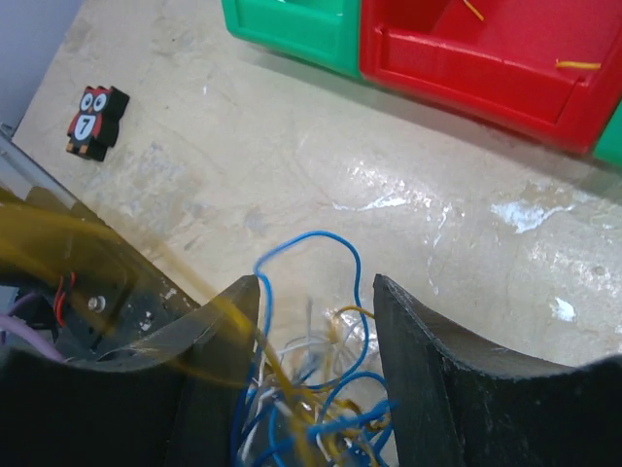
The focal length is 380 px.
Which border of the image, right or left, is nearer to the owl card near [93, 128]?
Answer: left
Would the owl card near [93, 128] be cut away before the middle if you cropped the photo bit by bit from its left side?
Answer: yes
